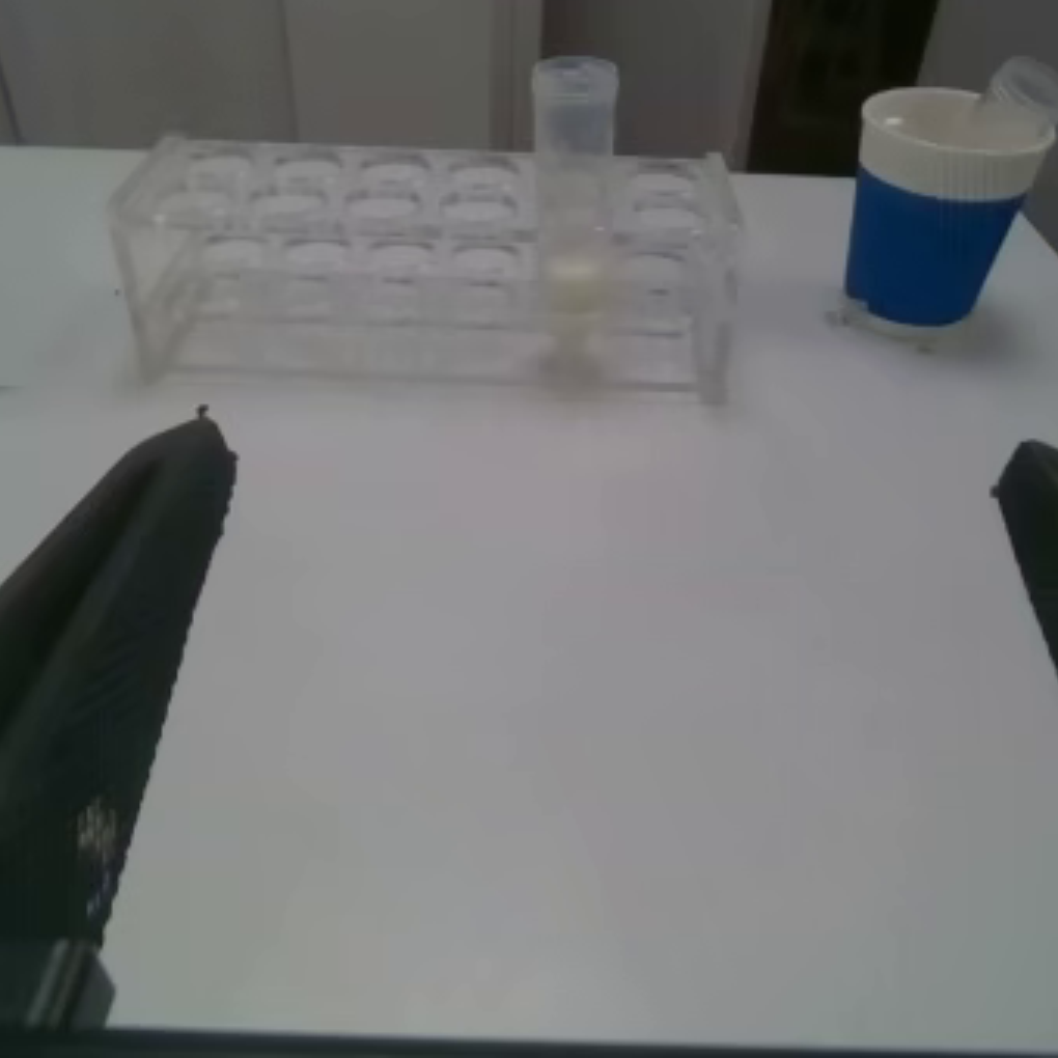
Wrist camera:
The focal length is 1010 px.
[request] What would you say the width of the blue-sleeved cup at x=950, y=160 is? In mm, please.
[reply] roughly 63 mm
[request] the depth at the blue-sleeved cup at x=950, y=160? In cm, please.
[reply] roughly 39.7 cm
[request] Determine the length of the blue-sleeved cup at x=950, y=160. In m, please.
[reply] roughly 0.104 m
